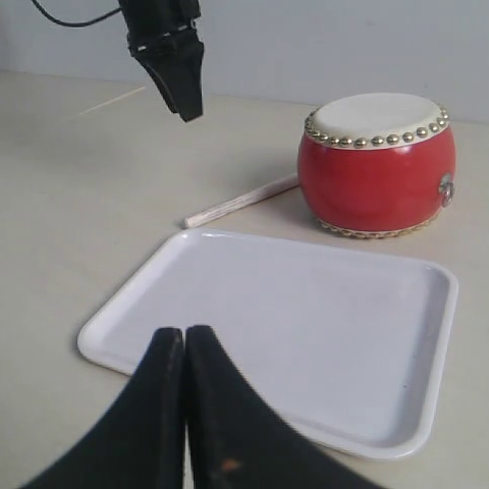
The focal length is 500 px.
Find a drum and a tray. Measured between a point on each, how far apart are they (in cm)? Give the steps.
Drum: pixel (377, 153), depth ≈ 42.7 cm
Tray: pixel (336, 333), depth ≈ 38.1 cm
Offset across the image ≈ 15.1 cm
Depth offset = 42.7 - 38.1 = 4.6 cm
Straight-line distance = sqrt(offset across the image^2 + depth offset^2) = sqrt(15.1^2 + 4.6^2) = 15.8 cm
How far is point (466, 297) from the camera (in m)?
0.393
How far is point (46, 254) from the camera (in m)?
0.556
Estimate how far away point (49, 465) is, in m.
0.326
